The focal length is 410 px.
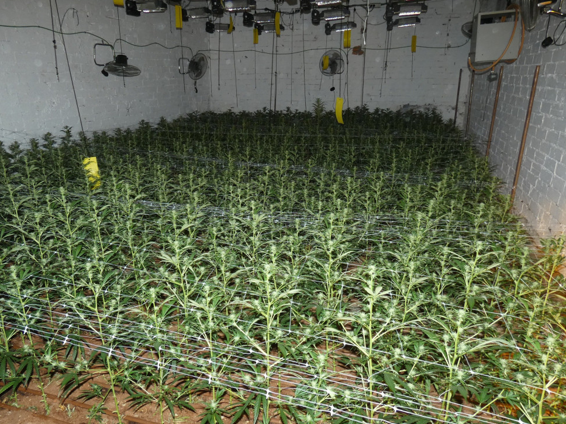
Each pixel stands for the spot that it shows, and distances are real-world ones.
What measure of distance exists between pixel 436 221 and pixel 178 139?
5516 mm

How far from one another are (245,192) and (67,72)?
17.9 feet

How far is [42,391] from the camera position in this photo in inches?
85.4

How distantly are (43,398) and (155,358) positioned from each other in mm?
662

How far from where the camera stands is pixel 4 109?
6.12m

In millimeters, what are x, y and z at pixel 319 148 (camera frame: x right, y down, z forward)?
(581, -1032, 6715)

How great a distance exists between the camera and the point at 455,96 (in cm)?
1203

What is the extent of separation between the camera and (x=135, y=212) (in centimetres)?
330

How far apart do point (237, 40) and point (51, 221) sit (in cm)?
1131

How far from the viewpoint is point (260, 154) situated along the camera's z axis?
239 inches

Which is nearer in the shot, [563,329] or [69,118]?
[563,329]

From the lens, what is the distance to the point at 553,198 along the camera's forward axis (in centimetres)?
427

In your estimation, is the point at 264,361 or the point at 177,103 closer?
the point at 264,361

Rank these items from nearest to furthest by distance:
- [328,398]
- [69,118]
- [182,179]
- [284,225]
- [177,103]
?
[328,398] → [284,225] → [182,179] → [69,118] → [177,103]

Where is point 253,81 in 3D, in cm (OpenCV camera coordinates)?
(-97, -419, 1327)

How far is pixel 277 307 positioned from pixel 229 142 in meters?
5.52

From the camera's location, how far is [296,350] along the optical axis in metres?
2.07

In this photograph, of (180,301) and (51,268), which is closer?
(180,301)

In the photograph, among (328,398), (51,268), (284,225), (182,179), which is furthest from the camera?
(182,179)

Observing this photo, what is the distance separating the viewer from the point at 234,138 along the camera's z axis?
753 centimetres

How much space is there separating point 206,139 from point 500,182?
17.1 ft

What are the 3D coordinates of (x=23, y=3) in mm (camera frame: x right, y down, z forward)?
(-4139, -3324, 6380)

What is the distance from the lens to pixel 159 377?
2009mm
